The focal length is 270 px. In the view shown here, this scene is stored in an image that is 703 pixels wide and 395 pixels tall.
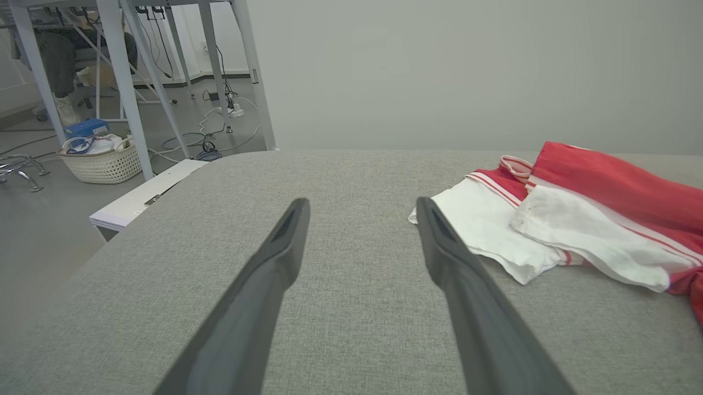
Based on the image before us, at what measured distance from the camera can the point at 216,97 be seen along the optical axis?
2.257 m

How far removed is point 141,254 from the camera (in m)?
0.282

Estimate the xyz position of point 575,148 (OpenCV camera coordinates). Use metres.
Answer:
(0.241, -0.043, 0.280)

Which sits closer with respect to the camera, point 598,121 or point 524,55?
point 524,55

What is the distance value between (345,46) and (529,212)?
519 mm

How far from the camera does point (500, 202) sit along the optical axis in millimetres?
305

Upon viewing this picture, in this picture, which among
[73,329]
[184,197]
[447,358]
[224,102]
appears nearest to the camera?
[447,358]

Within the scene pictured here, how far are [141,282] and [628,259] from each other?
0.428m

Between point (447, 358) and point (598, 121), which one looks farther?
point (598, 121)

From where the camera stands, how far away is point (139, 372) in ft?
0.598

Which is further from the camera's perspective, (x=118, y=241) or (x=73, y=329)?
(x=118, y=241)

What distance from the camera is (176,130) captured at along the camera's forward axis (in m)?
1.232

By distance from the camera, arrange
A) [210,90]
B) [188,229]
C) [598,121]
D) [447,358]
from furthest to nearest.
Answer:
1. [210,90]
2. [598,121]
3. [188,229]
4. [447,358]

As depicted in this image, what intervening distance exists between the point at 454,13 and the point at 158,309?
675 mm

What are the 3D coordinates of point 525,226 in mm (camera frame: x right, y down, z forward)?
(170, 37, 256)

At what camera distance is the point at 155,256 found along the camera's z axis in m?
0.277

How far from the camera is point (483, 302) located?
0.064 metres

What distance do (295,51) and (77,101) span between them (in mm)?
2365

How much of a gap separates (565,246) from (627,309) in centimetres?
6.1

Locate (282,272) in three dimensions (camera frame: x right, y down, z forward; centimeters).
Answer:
(-1.9, 2.4, 7.6)

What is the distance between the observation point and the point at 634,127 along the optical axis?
0.621 meters

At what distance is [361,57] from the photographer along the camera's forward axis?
1.993 ft

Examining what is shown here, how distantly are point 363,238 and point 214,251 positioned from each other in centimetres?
15.4
